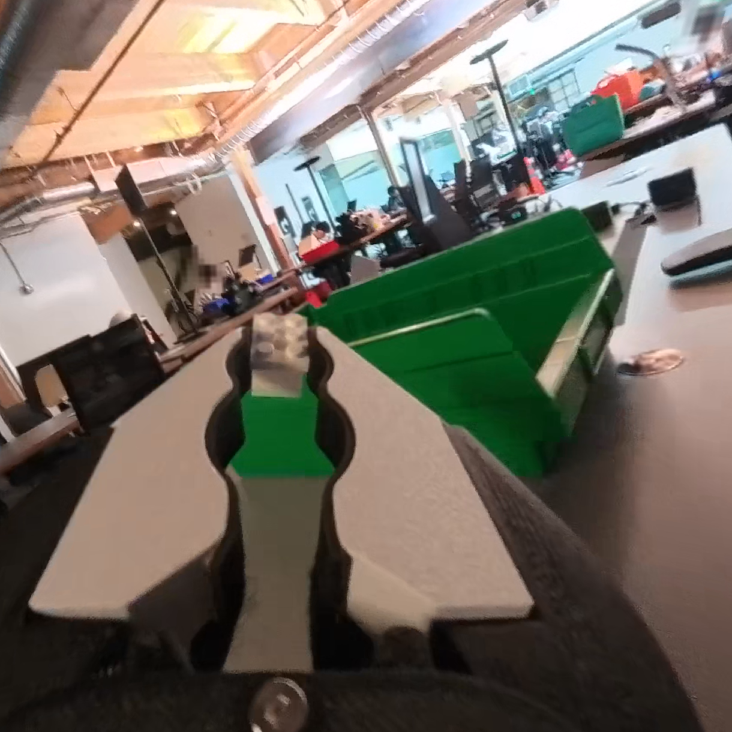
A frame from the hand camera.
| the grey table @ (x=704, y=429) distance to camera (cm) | 27 |
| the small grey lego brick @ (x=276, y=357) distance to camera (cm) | 13 |
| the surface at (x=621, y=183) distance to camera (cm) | 197 |
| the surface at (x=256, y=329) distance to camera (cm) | 13 |
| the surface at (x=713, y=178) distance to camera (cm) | 134 |
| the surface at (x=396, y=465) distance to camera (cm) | 9 |
